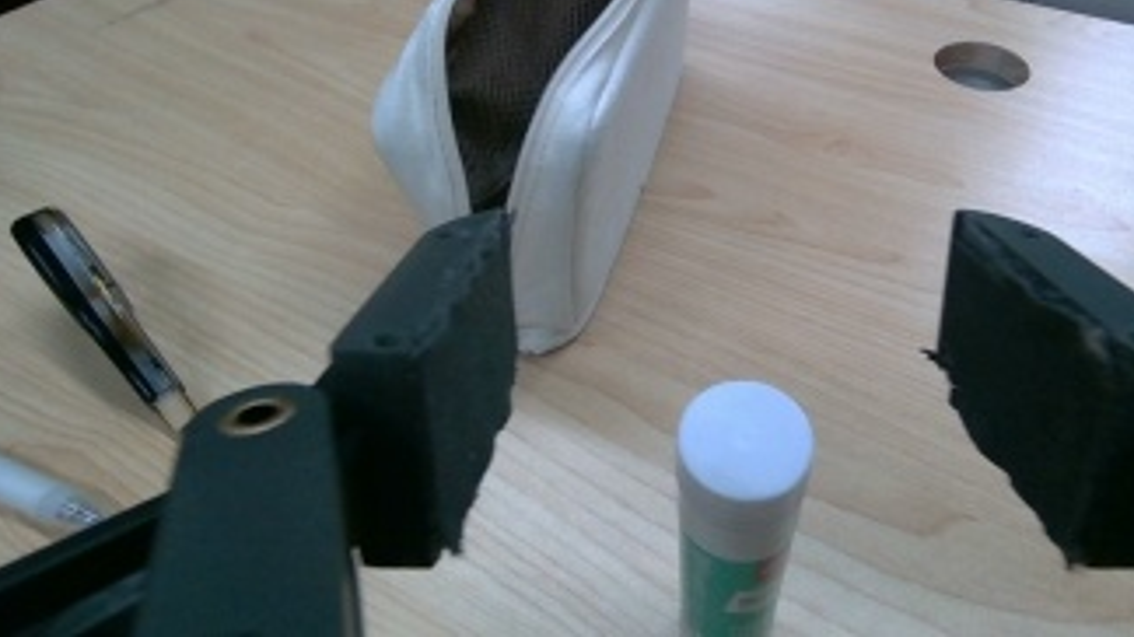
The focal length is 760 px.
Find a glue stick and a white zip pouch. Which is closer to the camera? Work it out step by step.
Glue stick: pixel (743, 425), depth ≈ 14.5 cm
White zip pouch: pixel (491, 138), depth ≈ 25.0 cm
Comparison: 14.5 < 25.0
Closer to the camera: glue stick
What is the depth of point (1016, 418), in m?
0.08
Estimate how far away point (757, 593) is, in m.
0.16
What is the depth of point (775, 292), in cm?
29.5
